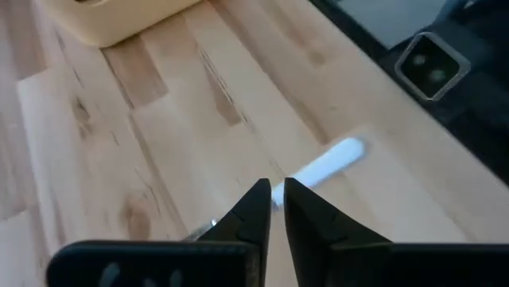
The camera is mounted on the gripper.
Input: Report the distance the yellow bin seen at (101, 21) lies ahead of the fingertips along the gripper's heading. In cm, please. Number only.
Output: 17.1
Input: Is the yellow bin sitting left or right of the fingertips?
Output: left
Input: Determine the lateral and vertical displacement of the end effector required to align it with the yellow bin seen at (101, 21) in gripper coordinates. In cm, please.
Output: left: 15.8 and up: 8.4
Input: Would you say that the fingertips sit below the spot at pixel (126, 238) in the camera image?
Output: no
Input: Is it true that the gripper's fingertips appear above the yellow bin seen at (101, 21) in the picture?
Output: no
